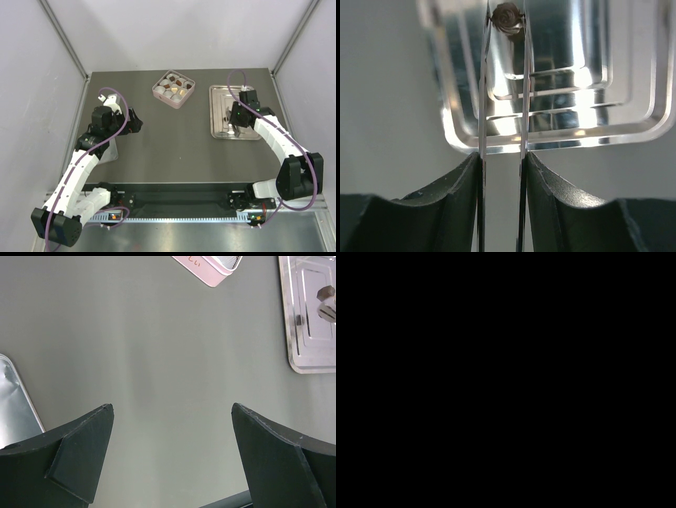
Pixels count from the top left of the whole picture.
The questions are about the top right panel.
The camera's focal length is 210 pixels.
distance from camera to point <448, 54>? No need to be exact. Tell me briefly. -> Point <448, 54> is at a depth of 24 cm.
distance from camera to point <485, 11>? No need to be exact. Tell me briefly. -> Point <485, 11> is at a depth of 22 cm.
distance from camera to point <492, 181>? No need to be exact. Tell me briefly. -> Point <492, 181> is at a depth of 28 cm.
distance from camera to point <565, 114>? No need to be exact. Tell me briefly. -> Point <565, 114> is at a depth of 24 cm.
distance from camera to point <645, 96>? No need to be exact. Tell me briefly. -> Point <645, 96> is at a depth of 22 cm.
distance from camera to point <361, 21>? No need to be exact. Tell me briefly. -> Point <361, 21> is at a depth of 24 cm.
